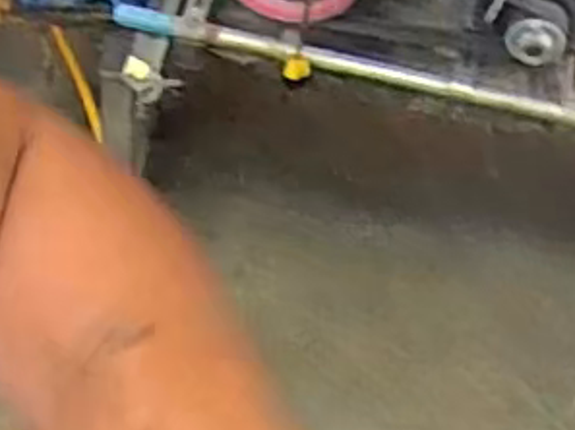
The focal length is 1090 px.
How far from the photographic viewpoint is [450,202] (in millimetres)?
1988

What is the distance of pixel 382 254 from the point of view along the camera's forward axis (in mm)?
1764

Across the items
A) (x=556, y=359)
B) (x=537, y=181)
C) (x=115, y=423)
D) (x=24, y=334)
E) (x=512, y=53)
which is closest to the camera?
(x=115, y=423)

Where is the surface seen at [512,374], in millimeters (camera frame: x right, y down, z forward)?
(339, 241, 1651)

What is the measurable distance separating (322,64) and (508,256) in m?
0.582

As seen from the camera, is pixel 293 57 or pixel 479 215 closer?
pixel 293 57

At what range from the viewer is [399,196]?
200.7cm

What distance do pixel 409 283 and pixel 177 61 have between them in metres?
0.502

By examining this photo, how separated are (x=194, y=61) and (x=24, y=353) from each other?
113.3 cm

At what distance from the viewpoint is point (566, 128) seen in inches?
56.88

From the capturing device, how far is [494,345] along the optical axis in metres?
1.673

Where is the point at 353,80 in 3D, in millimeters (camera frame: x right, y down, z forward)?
(86, -176, 1450)

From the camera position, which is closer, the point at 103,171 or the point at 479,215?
the point at 103,171

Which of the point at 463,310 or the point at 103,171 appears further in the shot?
the point at 463,310

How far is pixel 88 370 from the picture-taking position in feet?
1.106

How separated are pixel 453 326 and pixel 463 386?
3.88 inches

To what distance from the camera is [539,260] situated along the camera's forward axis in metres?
1.846

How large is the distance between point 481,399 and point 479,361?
6.0 cm

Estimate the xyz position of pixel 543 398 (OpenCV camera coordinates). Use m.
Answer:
(0.383, 0.275, 1.642)

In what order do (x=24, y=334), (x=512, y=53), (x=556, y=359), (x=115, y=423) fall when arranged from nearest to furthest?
(x=115, y=423)
(x=24, y=334)
(x=512, y=53)
(x=556, y=359)

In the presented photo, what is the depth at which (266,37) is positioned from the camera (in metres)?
1.433

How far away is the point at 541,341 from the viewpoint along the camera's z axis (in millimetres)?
1699

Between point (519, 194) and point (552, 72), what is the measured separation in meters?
0.547
